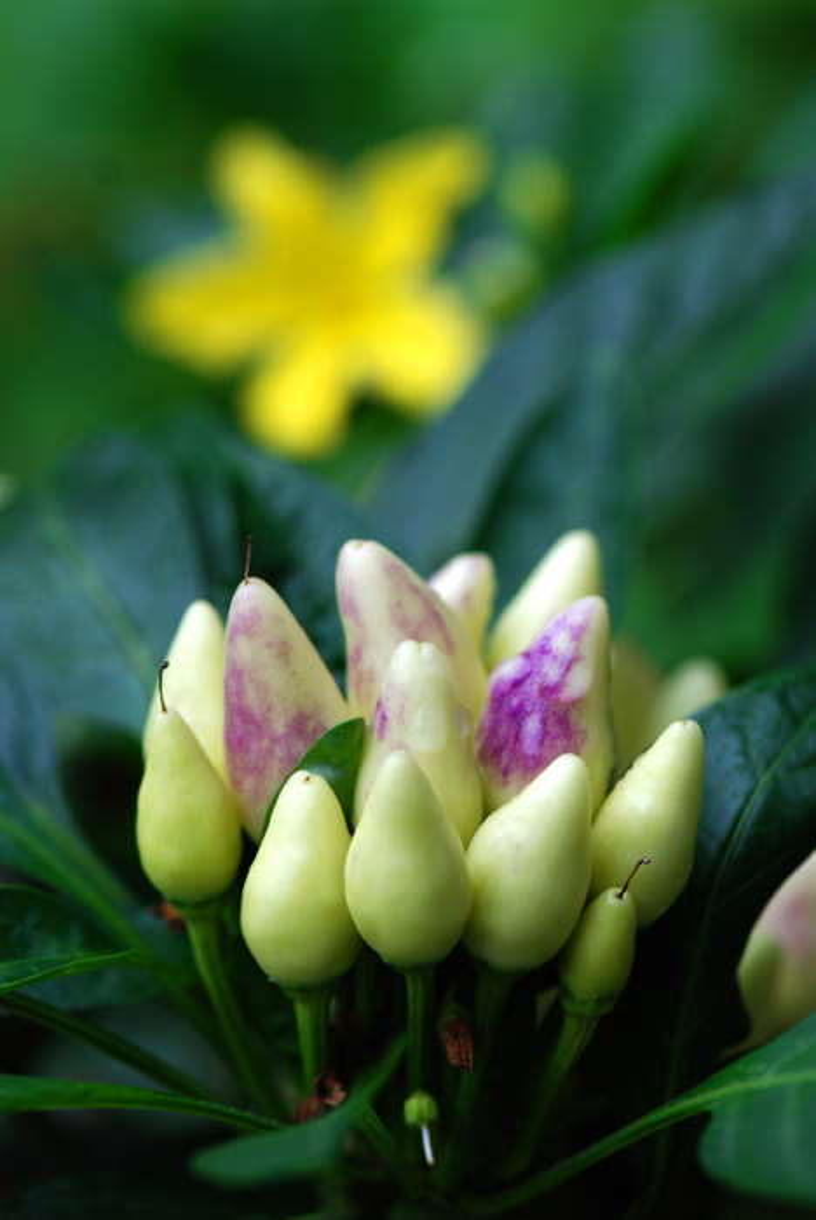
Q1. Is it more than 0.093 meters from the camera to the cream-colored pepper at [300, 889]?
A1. yep

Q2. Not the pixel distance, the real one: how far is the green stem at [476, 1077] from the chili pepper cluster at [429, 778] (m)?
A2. Looks like 0.04 meters.

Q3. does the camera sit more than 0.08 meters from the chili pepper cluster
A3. yep

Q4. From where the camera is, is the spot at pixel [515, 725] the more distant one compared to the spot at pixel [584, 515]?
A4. nope

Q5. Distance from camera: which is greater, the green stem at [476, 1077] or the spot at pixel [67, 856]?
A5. The spot at pixel [67, 856], it's more distant.

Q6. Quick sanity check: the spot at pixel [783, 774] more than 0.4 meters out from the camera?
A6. nope

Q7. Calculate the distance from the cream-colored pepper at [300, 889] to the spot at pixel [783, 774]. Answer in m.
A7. It's about 0.06 meters.

